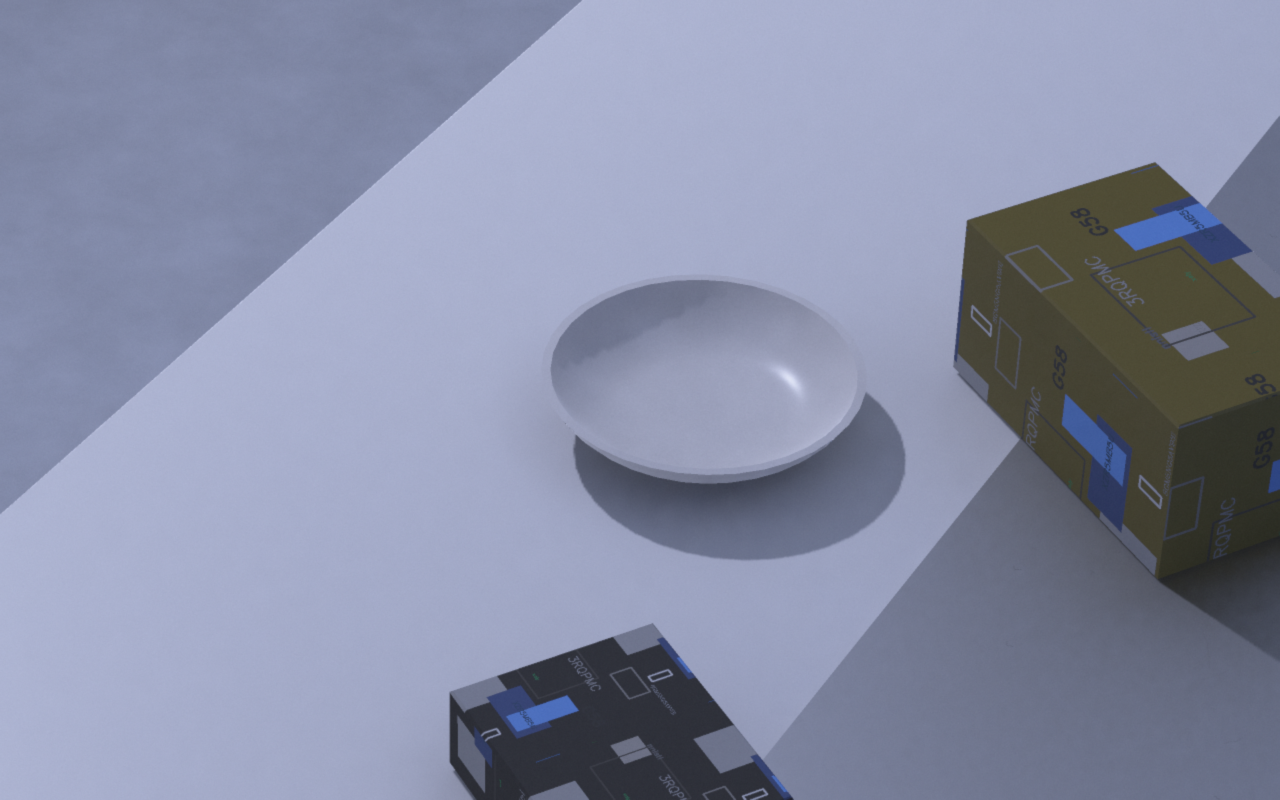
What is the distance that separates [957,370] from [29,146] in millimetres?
1427

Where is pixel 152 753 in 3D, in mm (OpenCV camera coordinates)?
(-143, 104, 1193)

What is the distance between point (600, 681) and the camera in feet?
3.863

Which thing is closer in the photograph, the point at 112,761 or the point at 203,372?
the point at 112,761

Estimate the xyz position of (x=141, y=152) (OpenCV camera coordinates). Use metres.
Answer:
(-0.327, -0.162, 2.667)

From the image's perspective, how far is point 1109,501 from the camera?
4.190ft

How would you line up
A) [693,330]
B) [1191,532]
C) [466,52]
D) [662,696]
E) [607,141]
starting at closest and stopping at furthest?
[662,696]
[1191,532]
[693,330]
[607,141]
[466,52]

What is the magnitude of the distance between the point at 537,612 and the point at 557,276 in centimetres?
17.3

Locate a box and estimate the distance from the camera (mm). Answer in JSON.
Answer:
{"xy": [1133, 360], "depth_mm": 1252}

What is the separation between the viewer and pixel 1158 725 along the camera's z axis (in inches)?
47.74

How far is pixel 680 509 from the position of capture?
128.7 cm

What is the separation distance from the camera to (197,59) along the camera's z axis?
2.755 m

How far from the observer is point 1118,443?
1262 millimetres

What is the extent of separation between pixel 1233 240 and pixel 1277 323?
0.146 ft

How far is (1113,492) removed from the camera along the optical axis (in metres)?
1.273

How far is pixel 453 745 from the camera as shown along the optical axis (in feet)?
3.883

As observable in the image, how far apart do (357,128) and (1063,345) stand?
1.465 m

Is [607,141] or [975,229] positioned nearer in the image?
[975,229]
